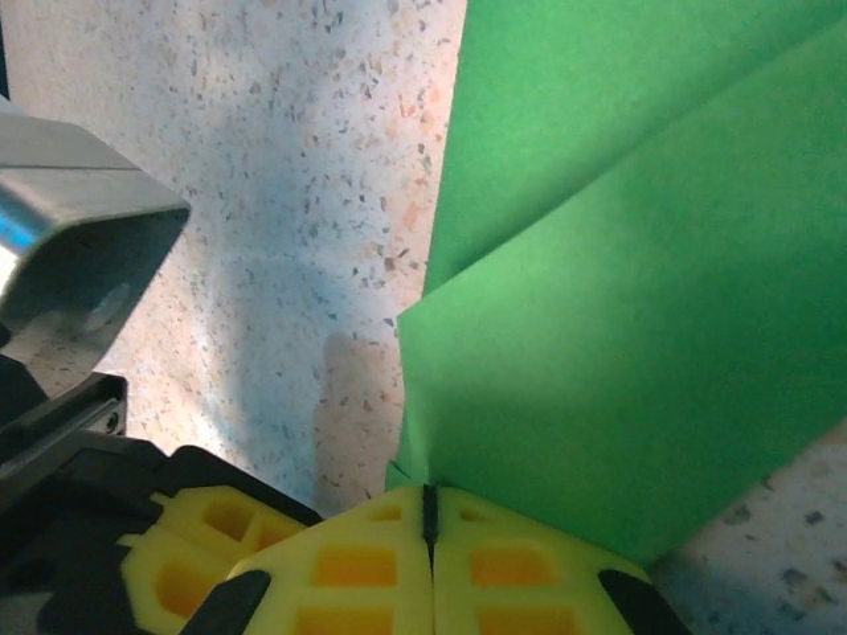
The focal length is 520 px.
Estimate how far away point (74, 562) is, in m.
0.085
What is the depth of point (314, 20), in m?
0.113
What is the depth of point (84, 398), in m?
0.130
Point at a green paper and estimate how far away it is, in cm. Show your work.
Pixel: (637, 357)
Edge pixels: (583, 190), (778, 465)
Span in pixels = sqrt((778 - 583)^2 + (465 - 190)^2) = 337 px
Actual span ≈ 3.8 cm
Distance = focal length * actual span / span in pixels = 520 * 3.8 / 337 = 5.9 cm
